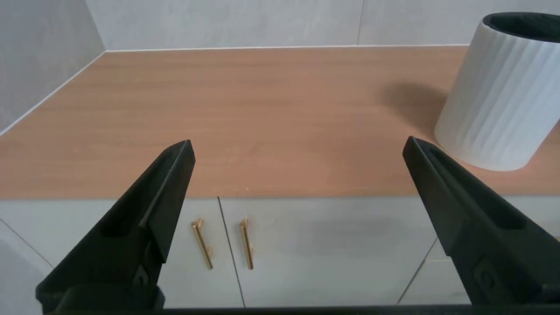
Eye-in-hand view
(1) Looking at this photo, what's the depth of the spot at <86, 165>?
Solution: 47 cm.
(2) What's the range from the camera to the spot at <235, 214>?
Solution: 48 cm.
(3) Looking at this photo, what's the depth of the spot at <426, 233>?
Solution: 55 cm.
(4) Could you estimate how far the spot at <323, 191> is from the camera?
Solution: 42 cm.
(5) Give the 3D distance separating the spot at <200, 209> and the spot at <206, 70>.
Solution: 43 cm.
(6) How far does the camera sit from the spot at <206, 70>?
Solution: 75 cm.
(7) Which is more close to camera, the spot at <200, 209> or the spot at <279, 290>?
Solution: The spot at <200, 209>.
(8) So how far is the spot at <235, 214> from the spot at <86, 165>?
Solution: 26 cm.
